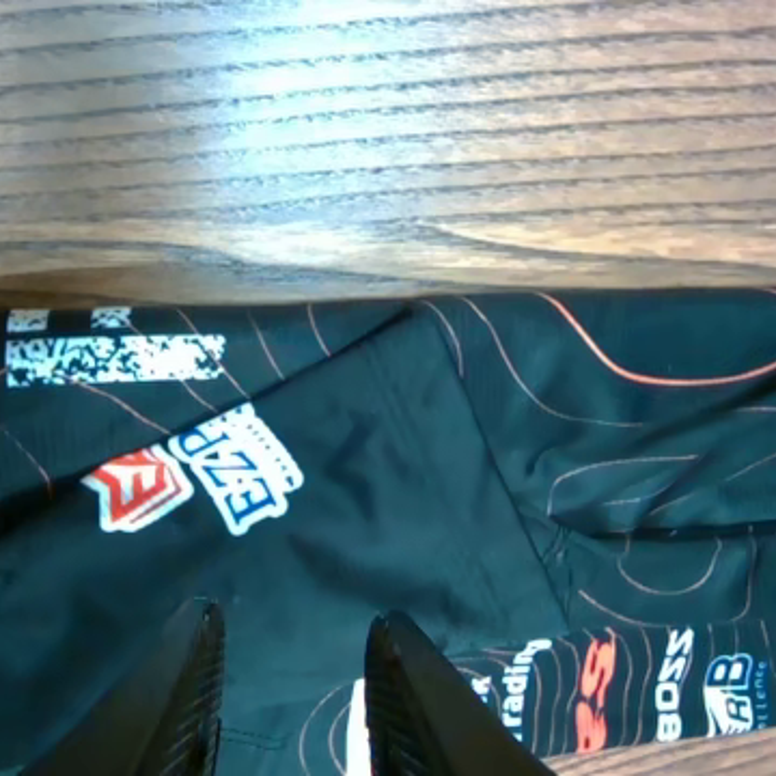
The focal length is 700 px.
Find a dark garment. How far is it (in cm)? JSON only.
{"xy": [649, 486], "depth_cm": 21.4}
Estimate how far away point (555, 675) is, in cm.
24.3
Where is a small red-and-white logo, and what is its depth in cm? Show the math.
Pixel: (141, 486)
Edges: (100, 506), (179, 467)
Apparent size = sqrt((179 - 100)^2 + (506 - 467)^2) = 88 px
True size: about 2.3 cm
Distance from the camera = focal length * true size / apparent size = 700 * 2.3 / 88 = 18.3 cm
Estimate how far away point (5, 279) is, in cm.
17.4
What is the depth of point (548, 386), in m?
0.19
